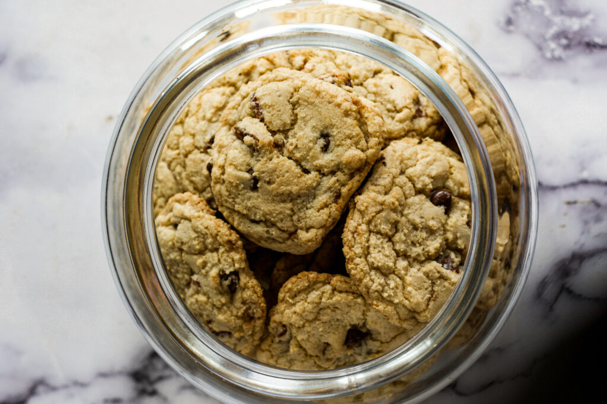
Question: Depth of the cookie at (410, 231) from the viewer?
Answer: Approximately 27.8 cm.

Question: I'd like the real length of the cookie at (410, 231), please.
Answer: Somewhere around 6.6 cm.

